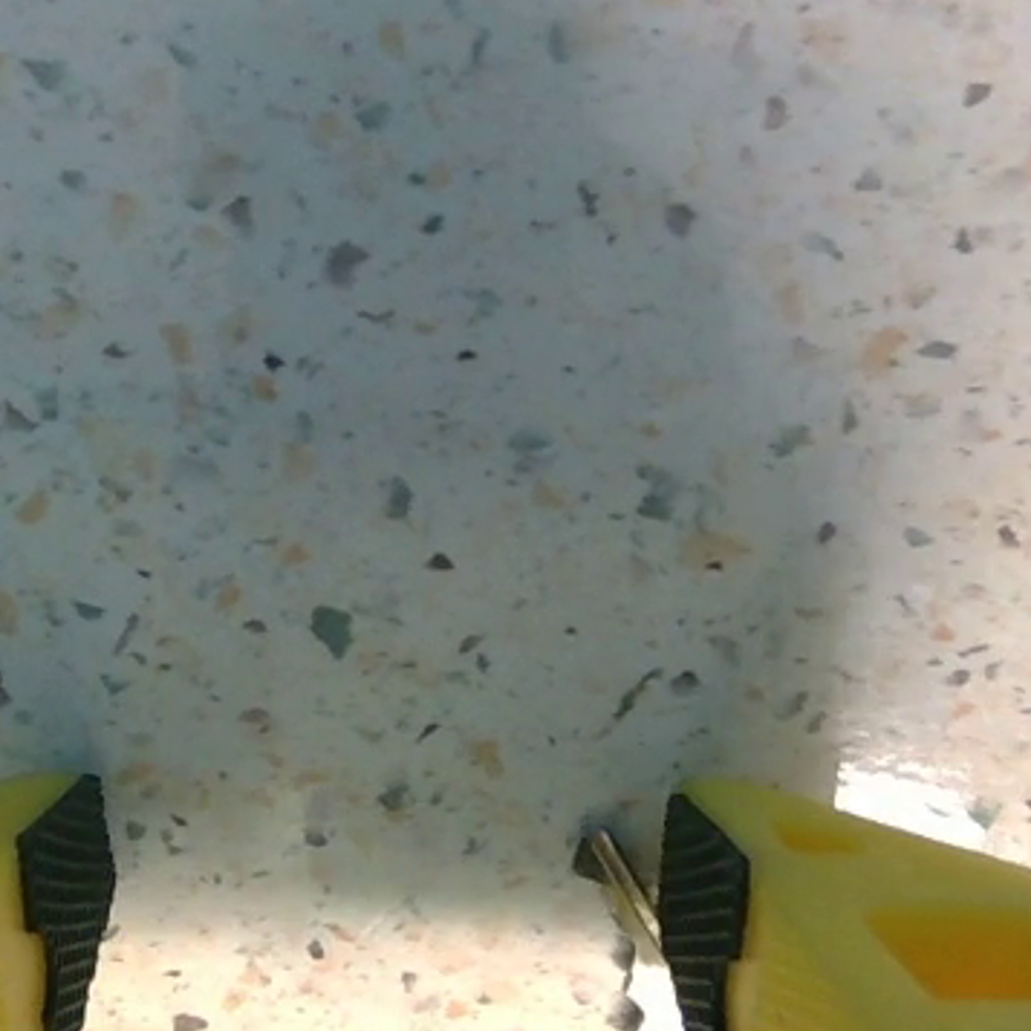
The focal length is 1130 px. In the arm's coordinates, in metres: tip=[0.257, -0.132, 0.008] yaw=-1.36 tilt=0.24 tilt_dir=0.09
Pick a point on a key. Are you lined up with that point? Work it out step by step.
Key: pixel (622, 882)
Where the gripper would land: (373, 831)
Gap right in the image ≈ 0.021 m
Gap up in the image ≈ -0.004 m
Image right, in the arm's axes = (cos(yaw), sin(yaw)) = (cos(-1.36), sin(-1.36)) = (0.209, -0.978)
Image up, in the arm's axes = (-sin(yaw), cos(yaw)) = (0.978, 0.209)
Move = gap right × image right + gap up × image up = 0.021 × (0.209, -0.978) + (-0.004) × (0.978, 0.209) = (0.000, -0.021) m
Goal = tip + move = (0.257, -0.132) + (0.000, -0.021) = (0.257, -0.153) m
Distance to move = √(0.000² + (-0.021)²) = 0.021 m
Lined up (within 0.02 m)? 0.021 ≥ 0.02, so no
